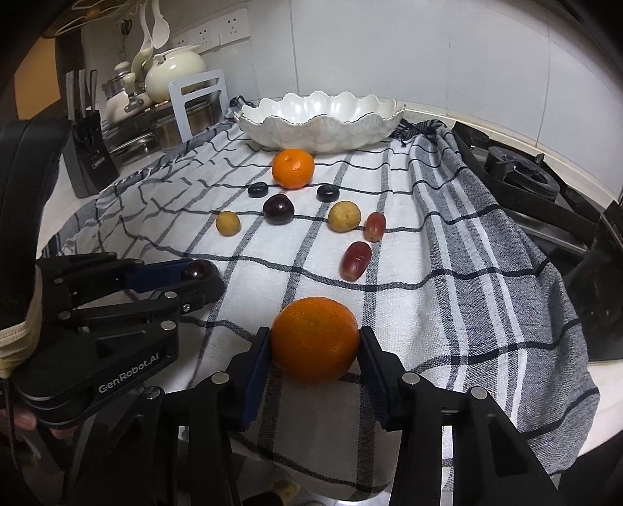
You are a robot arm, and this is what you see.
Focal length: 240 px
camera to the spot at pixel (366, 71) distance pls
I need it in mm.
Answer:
roughly 373 mm
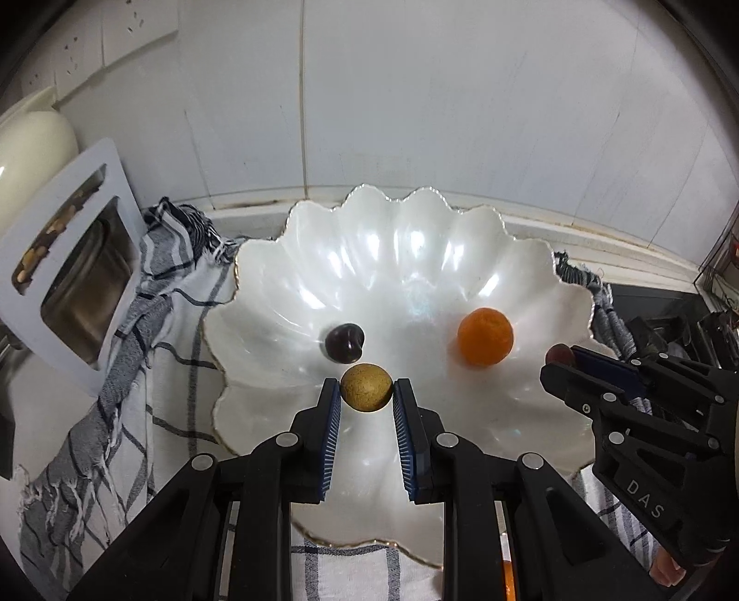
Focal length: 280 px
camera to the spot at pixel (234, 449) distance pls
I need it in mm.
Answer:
roughly 108 mm
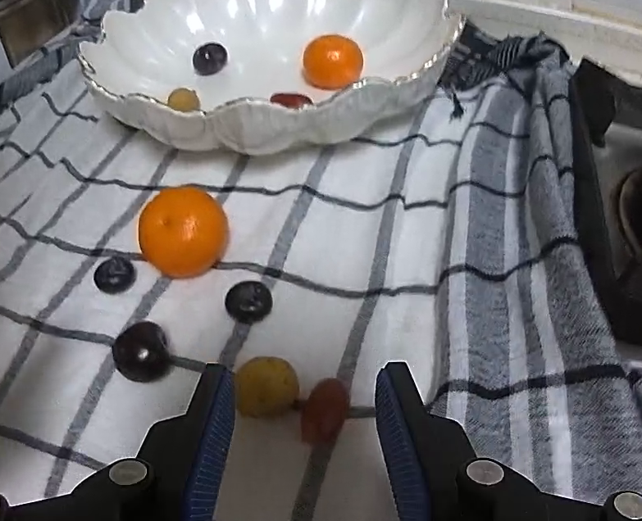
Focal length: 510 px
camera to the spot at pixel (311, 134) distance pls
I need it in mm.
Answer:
roughly 280 mm
